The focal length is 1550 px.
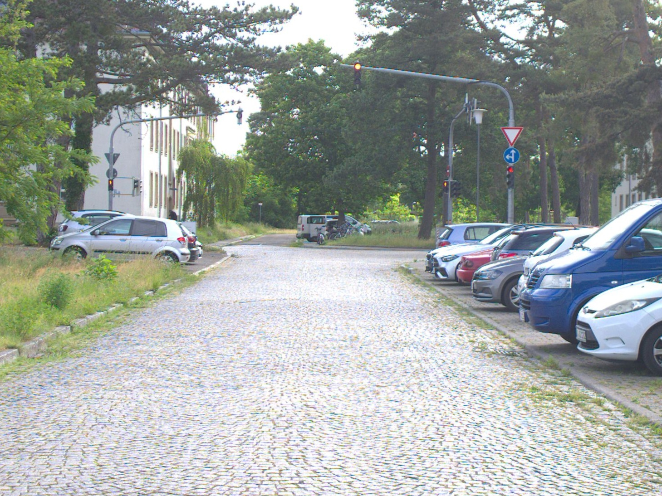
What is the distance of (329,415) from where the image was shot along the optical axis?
12.4 metres

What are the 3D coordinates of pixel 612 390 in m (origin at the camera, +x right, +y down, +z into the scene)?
(2.81, 1.41, 15.53)

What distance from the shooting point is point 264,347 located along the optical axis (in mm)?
18877

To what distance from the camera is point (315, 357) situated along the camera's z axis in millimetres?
17689

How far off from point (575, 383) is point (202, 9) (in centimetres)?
5128

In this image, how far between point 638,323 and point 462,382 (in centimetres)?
214

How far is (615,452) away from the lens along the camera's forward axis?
11.2m

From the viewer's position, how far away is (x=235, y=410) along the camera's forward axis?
12.6 metres

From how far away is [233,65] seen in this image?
58.1 metres

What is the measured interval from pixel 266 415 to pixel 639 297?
19.9ft

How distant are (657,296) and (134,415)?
681 cm

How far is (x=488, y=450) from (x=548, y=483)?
4.04ft

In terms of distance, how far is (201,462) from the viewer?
992cm

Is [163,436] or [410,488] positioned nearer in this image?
[410,488]

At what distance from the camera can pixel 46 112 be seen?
39.3 metres

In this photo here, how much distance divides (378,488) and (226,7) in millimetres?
58406

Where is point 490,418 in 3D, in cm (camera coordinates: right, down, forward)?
(129, 137, 1259)

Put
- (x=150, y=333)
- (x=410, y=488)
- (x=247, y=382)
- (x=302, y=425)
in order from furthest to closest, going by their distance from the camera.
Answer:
1. (x=150, y=333)
2. (x=247, y=382)
3. (x=302, y=425)
4. (x=410, y=488)

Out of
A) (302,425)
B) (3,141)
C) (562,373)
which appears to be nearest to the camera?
(302,425)

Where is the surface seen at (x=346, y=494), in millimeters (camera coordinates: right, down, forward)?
(87, 1373, 8709)

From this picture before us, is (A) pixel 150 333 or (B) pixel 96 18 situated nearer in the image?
(A) pixel 150 333

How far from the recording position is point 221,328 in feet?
72.2

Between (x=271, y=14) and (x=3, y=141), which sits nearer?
(x=3, y=141)
